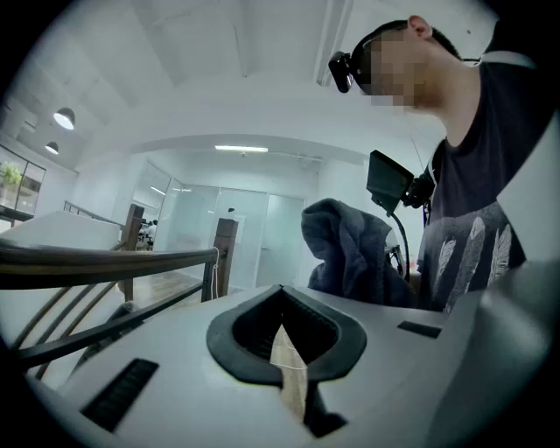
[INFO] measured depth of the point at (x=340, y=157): 1.25 m
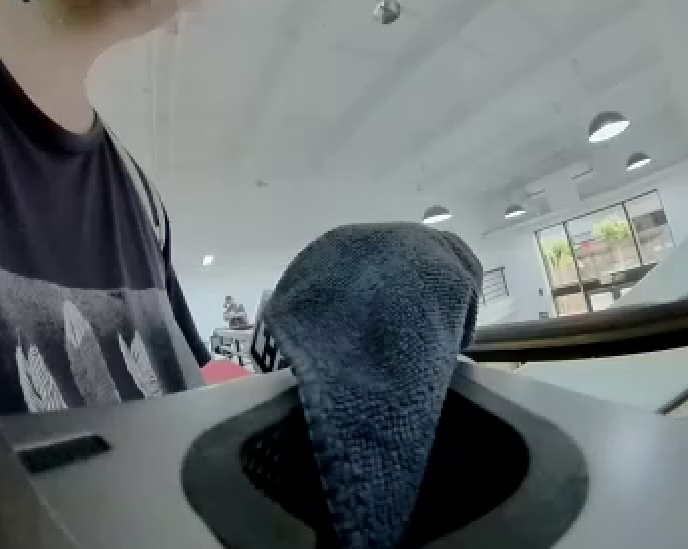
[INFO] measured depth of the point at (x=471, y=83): 3.10 m
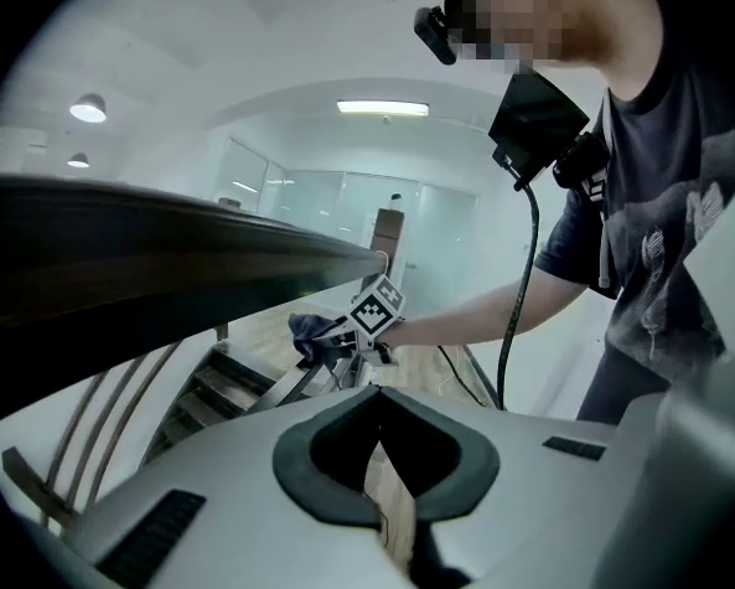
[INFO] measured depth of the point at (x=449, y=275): 2.64 m
